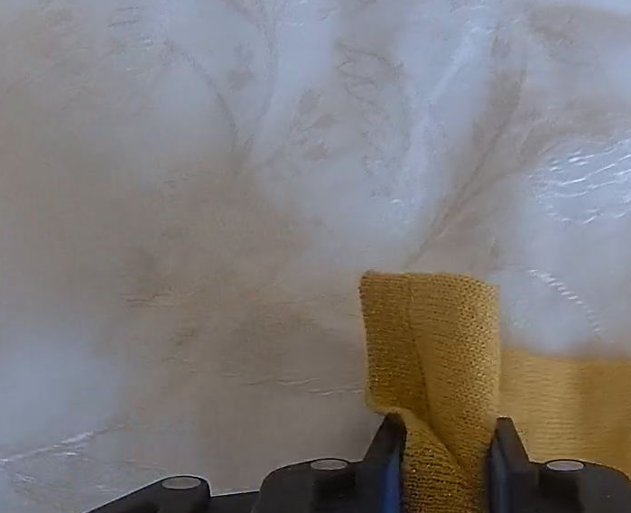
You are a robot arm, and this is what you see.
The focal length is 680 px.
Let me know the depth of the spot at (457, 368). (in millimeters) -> Around 132 millimeters
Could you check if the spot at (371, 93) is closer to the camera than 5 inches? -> No
